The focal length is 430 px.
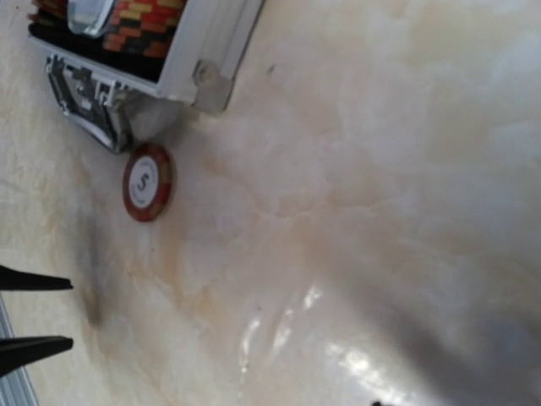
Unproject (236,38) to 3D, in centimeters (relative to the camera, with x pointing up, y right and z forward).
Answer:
(6.7, -1.2, 16.8)

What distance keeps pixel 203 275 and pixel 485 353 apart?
0.374ft

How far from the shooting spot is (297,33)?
0.157 metres

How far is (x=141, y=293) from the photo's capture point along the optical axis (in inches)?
8.24

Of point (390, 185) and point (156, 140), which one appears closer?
point (390, 185)

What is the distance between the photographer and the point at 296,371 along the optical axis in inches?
5.68

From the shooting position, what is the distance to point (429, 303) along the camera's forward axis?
0.116 m

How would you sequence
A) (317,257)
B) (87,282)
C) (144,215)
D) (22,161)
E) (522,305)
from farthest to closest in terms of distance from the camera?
(22,161) → (87,282) → (144,215) → (317,257) → (522,305)

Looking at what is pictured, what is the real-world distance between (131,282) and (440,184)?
16.1 centimetres

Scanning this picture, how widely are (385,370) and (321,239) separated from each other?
0.152 ft

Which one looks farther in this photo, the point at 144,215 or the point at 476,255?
the point at 144,215

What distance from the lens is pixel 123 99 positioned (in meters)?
0.194

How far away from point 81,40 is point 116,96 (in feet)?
0.199

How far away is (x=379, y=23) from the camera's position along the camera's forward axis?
134 millimetres

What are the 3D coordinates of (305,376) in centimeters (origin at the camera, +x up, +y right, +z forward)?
(-5.9, 1.3, 14.2)

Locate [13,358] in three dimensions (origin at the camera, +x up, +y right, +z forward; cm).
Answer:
(-7.7, -12.5, 18.8)

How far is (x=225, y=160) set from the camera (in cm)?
17.6

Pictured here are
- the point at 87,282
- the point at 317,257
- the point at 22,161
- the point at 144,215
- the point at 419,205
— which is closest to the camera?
the point at 419,205

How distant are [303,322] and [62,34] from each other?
0.216 m

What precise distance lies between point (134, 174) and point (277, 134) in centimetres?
9.2

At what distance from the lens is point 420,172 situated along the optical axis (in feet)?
0.399

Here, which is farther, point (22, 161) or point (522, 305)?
point (22, 161)

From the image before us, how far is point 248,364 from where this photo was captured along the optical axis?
15.9 cm
